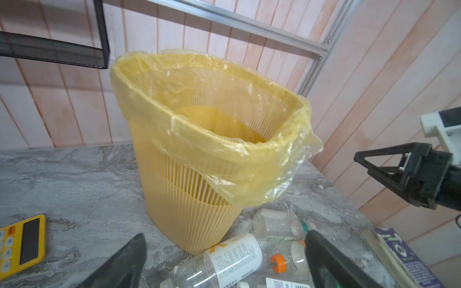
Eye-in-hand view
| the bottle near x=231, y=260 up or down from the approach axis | down |
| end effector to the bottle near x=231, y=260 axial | 10.6 cm |
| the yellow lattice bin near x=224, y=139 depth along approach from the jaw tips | 6.0 cm |
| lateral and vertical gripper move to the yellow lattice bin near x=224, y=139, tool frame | 0.2 cm left; 3.3 cm up |
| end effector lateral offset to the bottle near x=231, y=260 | 0.8 cm right |
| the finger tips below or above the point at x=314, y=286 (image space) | above |
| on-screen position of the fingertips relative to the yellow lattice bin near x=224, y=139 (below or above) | below |
